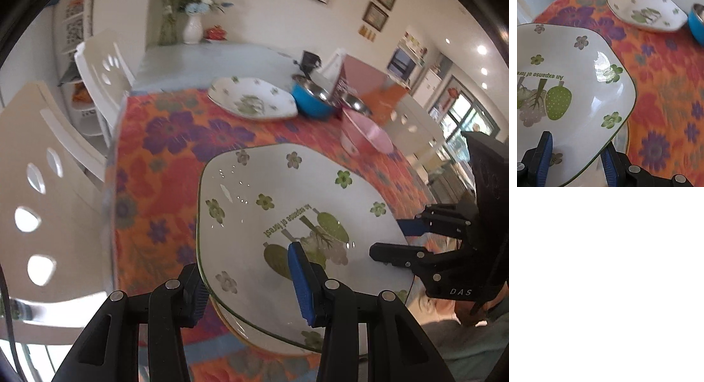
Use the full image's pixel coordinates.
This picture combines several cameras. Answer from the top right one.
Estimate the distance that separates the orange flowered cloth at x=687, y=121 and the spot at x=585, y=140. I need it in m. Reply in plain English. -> The distance separating the orange flowered cloth at x=687, y=121 and the spot at x=585, y=140 is roughly 0.162m.
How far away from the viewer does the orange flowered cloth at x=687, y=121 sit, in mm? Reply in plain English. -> From the viewpoint of this photo, the orange flowered cloth at x=687, y=121 is 208mm away.
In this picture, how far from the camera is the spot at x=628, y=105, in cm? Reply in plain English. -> From the lens, the spot at x=628, y=105 is about 12.0cm away.
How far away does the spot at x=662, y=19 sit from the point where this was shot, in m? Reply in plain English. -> Looking through the camera, the spot at x=662, y=19 is about 0.324m away.
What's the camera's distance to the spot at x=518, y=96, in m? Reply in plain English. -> From the viewpoint of this photo, the spot at x=518, y=96 is 0.140m away.
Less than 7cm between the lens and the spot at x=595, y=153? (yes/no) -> No
